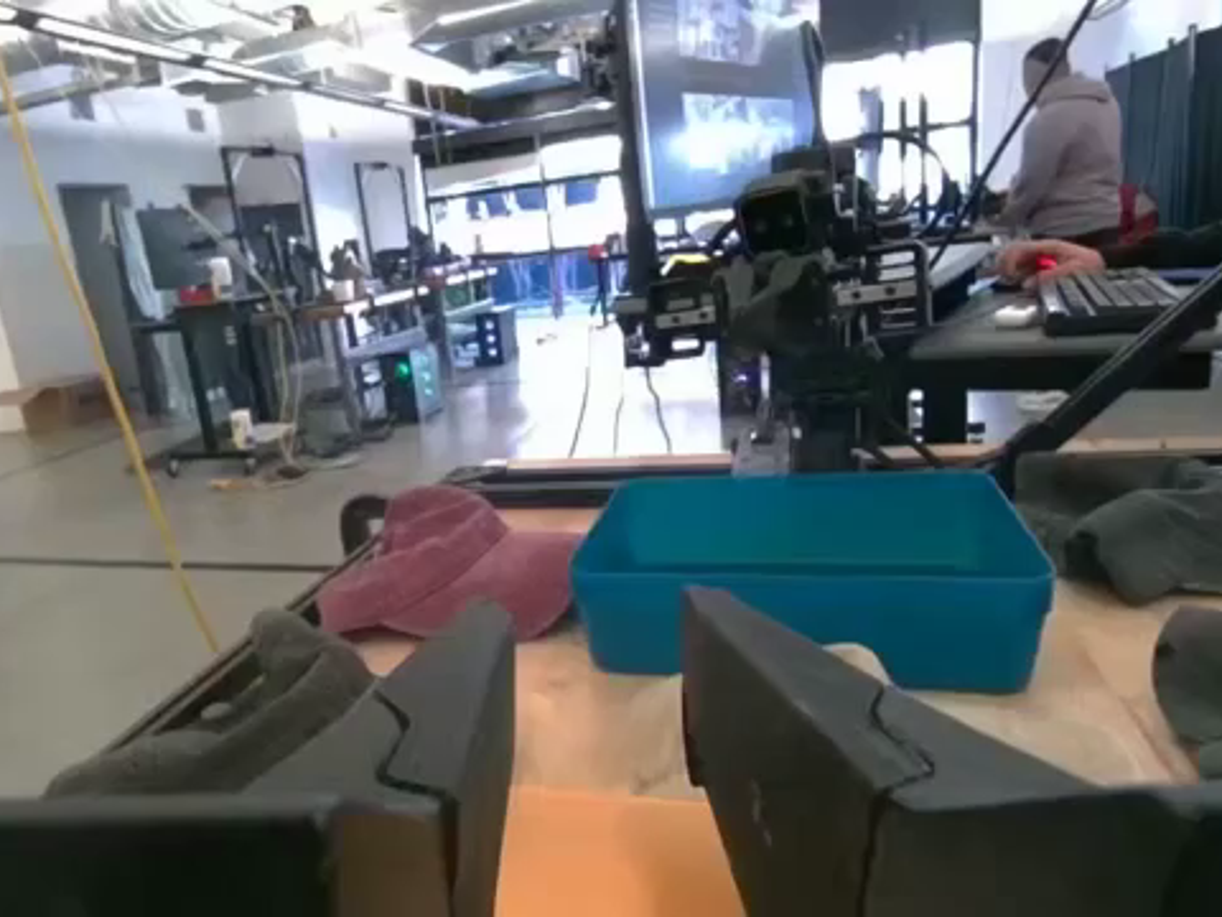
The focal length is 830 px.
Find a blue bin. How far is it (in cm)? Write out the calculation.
Location: (910, 587)
Endpoints: (574, 582), (1052, 582)
Span in pixels = 1052 - 574 = 478 px
Real span ~ 23.6 cm
Distance = focal length * real span / span in pixels = 830 * 23.6 / 478 = 41.0 cm
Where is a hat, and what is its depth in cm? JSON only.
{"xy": [451, 559], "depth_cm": 57.3}
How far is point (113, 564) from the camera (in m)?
3.346
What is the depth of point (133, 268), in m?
4.612
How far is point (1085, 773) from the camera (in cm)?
30.4
